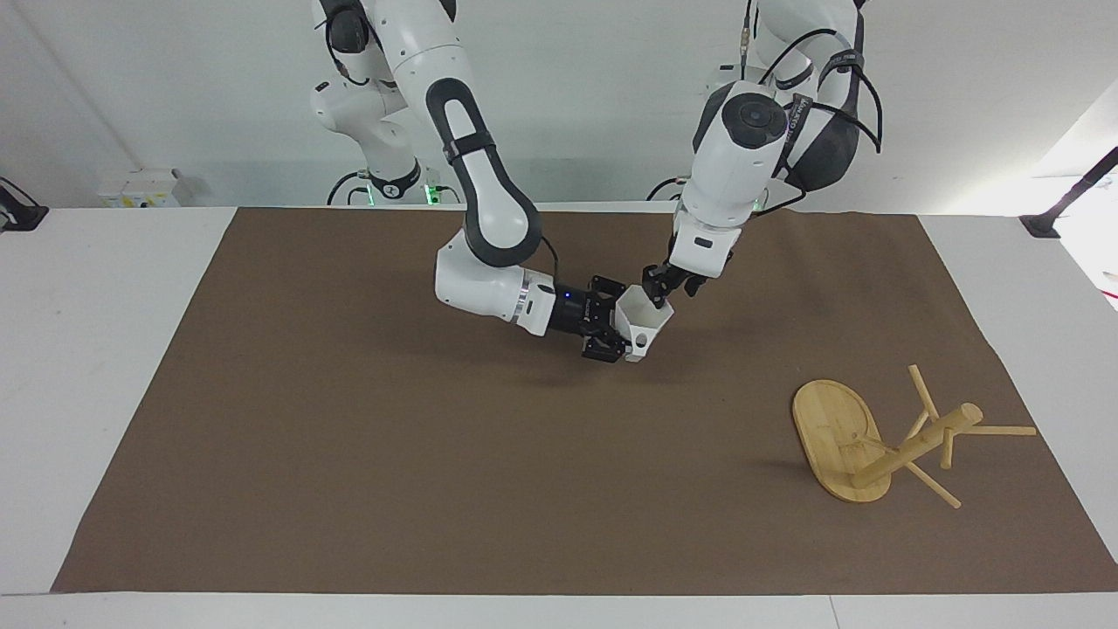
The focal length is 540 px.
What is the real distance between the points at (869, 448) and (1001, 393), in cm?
32.1
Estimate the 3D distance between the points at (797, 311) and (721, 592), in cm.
56.5
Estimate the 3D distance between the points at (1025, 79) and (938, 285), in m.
1.100
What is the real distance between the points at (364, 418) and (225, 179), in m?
1.441
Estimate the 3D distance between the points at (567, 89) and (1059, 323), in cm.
135.8
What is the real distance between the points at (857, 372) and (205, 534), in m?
1.137
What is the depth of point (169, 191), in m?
1.858
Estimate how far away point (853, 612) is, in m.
0.776
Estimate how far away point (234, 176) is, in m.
1.890
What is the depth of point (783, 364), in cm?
101.3
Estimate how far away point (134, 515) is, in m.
0.831
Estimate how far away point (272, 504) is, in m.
0.848
